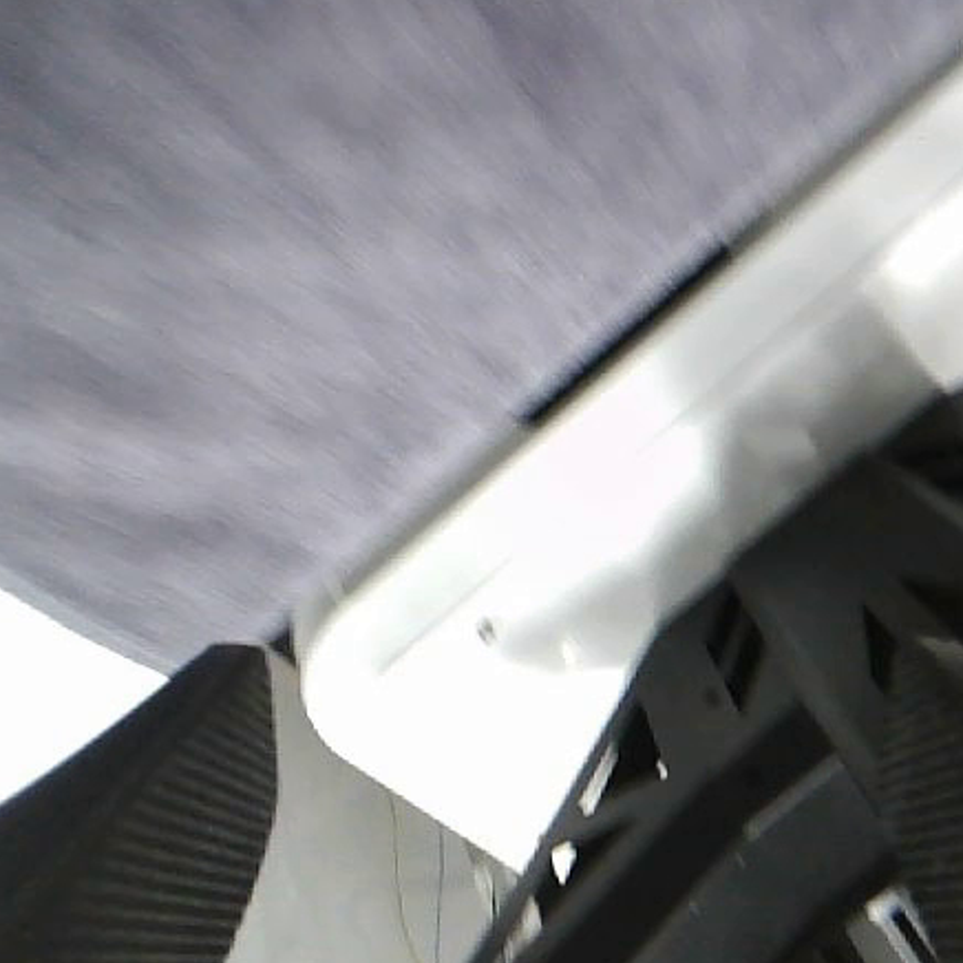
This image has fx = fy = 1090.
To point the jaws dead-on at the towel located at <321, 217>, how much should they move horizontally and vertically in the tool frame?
Left: 0.043 meters / up: 0.040 meters
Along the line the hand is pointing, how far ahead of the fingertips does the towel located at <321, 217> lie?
0.089 meters
